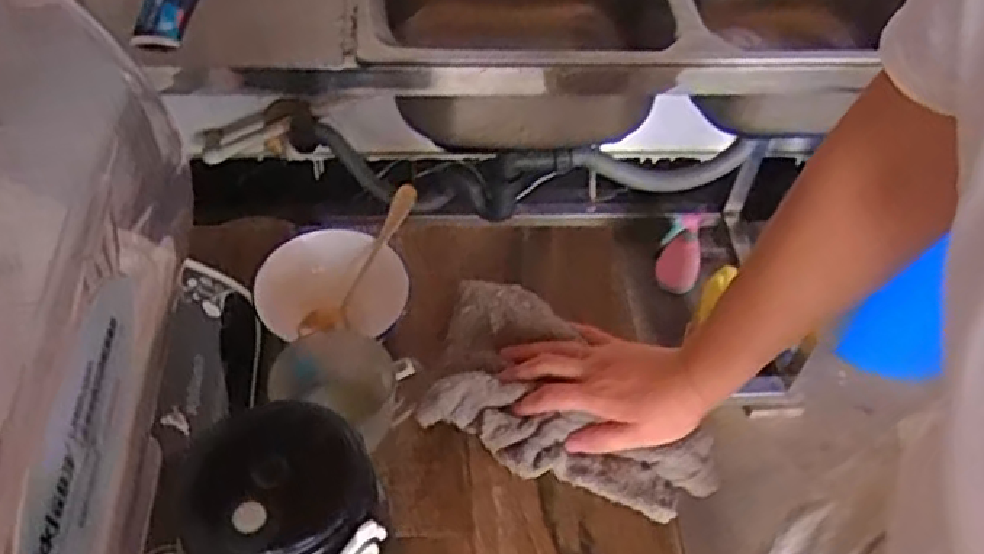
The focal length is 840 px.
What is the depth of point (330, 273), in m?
0.666
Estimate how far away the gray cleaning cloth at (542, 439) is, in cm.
64.7
